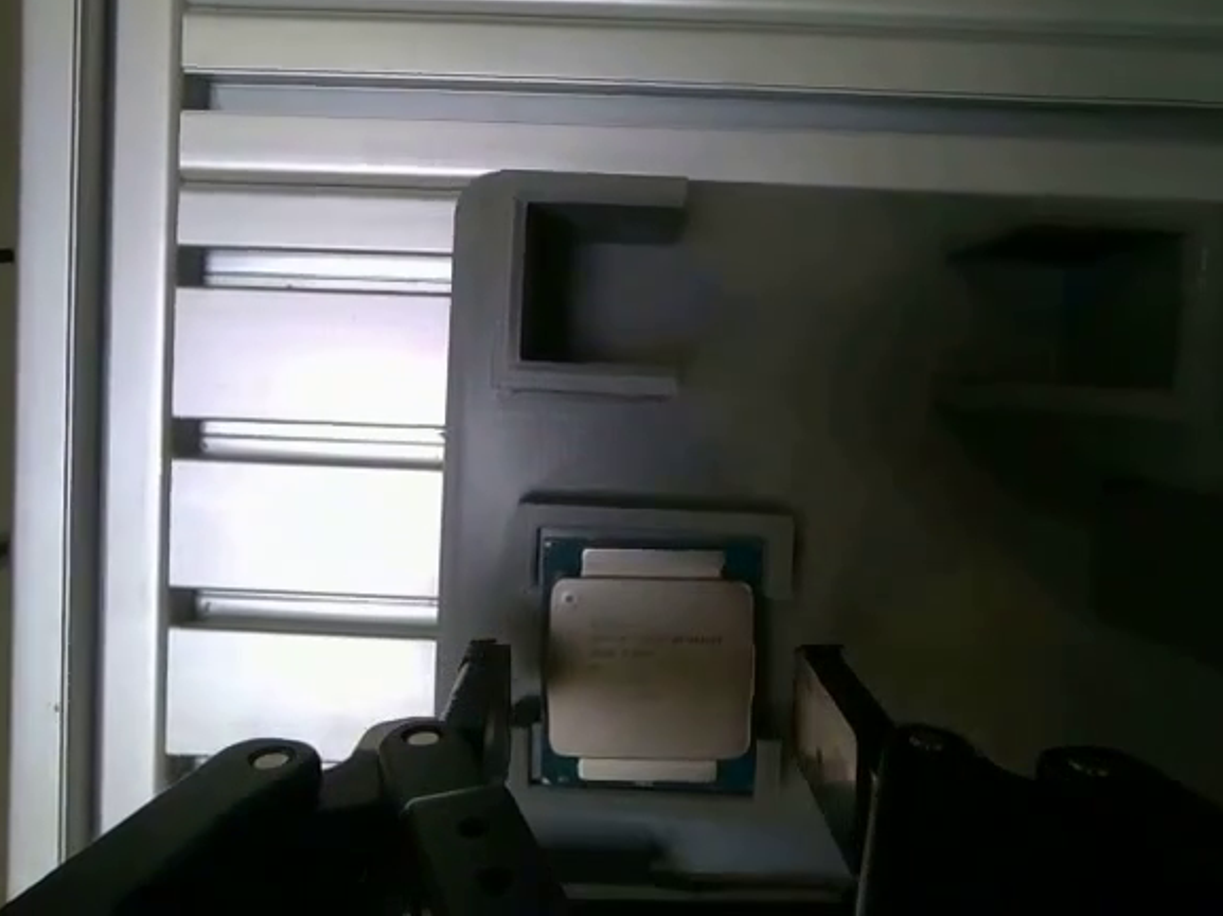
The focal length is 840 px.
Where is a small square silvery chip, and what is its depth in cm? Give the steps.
Location: (651, 660)
Edge pixels: (545, 670), (753, 670)
Size in the image = 753 − 545 = 208 px
Actual size ≈ 4.3 cm
Depth = focal length × actual size ÷ size in the image = 840 × 4.3 ÷ 208 = 17.4 cm
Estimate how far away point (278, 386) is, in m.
0.19
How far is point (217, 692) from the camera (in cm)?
19.6
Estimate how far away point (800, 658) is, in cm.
14.7
